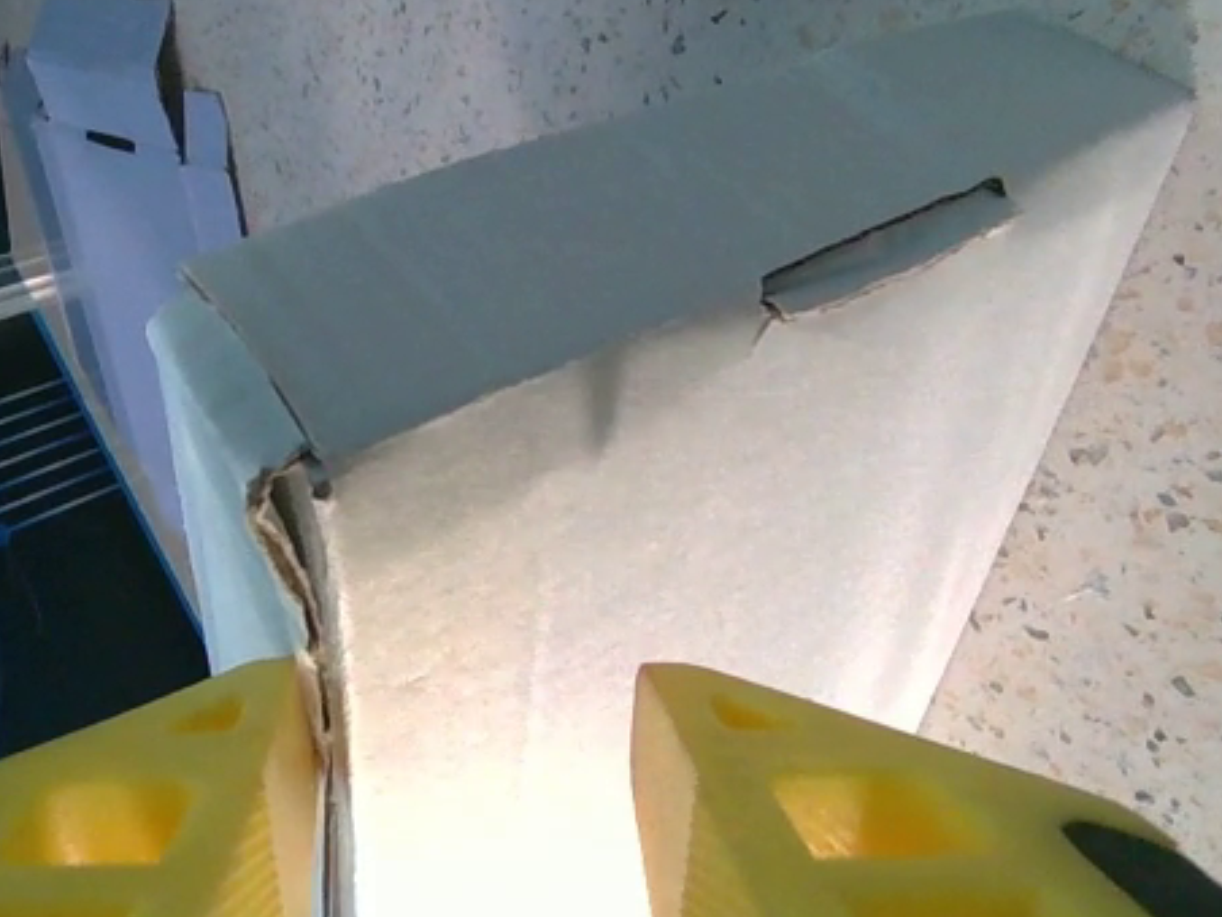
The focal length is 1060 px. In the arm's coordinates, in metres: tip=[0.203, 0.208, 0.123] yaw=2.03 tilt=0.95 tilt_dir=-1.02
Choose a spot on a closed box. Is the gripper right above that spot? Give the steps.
Closed box: pixel (679, 374)
Spot straight below the gripper: (582, 662)
Gap right in the image: about -0.001 m
Gap up in the image: about 0.026 m
Image right, in the arm's axes = (cos(yaw), sin(yaw)) = (cos(2.03), sin(2.03)) = (-0.443, 0.896)
Image up, in the arm's axes = (-sin(yaw), cos(yaw)) = (-0.896, -0.443)
Move = gap right * image right + gap up * image up = -0.001 * (-0.443, 0.896) + 0.026 * (-0.896, -0.443) = (-0.023, -0.012) m
Goal = tip + move = (0.203, 0.208) + (-0.023, -0.012) = (0.180, 0.196) m
Distance to move = sqrt((-0.023)^2 + (-0.012)^2) = 0.026 m
Lined up (within 0.02 m)? 0.026 >= 0.02, so no
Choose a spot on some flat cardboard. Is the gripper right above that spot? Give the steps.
Flat cardboard: pixel (112, 185)
Spot straight below the gripper: (582, 662)
Gap right in the image: about -0.407 m
Gap up in the image: about -0.108 m (measured parallel to the ground, though from here the point appears above the landing spot)
Image right, in the arm's axes = (cos(yaw), sin(yaw)) = (cos(2.03), sin(2.03)) = (-0.443, 0.896)
Image up, in the arm's axes = (-sin(yaw), cos(yaw)) = (-0.896, -0.443)
Move = gap right * image right + gap up * image up = -0.407 * (-0.443, 0.896) + (-0.108) * (-0.896, -0.443) = (0.277, -0.317) m
Goal = tip + move = (0.203, 0.208) + (0.277, -0.317) = (0.480, -0.109) m
Distance to move = sqrt(0.277^2 + (-0.317)^2) = 0.421 m
Lined up (within 0.02 m)? 0.421 >= 0.02, so no
